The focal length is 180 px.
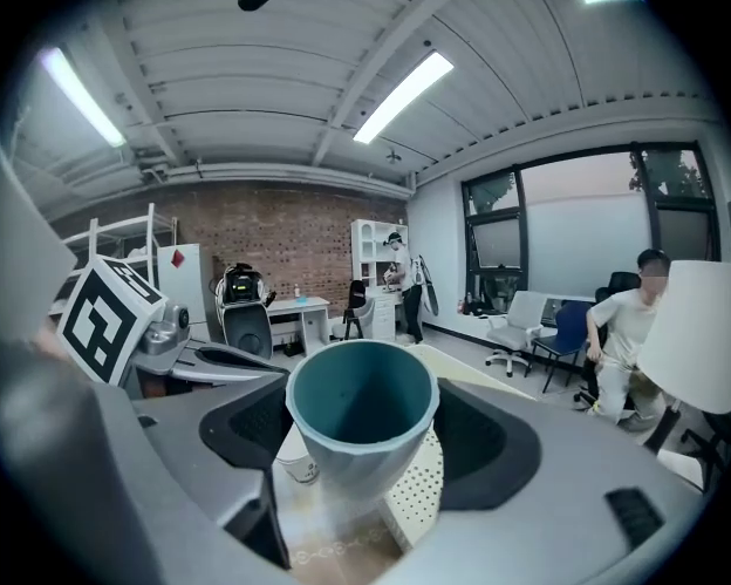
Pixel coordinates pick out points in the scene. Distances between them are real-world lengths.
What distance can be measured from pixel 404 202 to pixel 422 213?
56.6cm

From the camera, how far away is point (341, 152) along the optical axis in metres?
2.228

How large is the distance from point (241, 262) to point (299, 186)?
4.615 feet

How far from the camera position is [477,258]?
253.6 cm

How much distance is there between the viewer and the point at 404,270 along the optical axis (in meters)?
2.360

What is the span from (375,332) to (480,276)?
6.137 ft

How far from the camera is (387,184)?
2.644m

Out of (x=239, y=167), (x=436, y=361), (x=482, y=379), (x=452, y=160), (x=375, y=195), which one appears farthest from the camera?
(x=375, y=195)

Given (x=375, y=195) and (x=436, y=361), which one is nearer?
(x=436, y=361)

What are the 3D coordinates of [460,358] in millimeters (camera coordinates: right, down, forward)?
(1191, 819, 1985)

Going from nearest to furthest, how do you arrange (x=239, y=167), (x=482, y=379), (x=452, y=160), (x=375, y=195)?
(x=482, y=379)
(x=239, y=167)
(x=452, y=160)
(x=375, y=195)

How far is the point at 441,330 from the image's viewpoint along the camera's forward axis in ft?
9.575

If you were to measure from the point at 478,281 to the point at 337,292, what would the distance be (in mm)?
2288

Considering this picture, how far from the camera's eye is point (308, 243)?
8.444 ft

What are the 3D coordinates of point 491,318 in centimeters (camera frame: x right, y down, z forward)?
(150.5, 30.7, 185.1)

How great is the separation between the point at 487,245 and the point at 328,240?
2.482 metres

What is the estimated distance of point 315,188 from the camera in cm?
252.5

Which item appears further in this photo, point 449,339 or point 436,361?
point 449,339

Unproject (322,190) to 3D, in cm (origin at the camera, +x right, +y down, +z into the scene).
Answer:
(-68.5, -163.6, 258.2)

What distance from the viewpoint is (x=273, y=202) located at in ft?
7.423

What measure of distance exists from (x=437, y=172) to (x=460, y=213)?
797mm

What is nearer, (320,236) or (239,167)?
(239,167)

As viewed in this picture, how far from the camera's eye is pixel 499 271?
2.219m
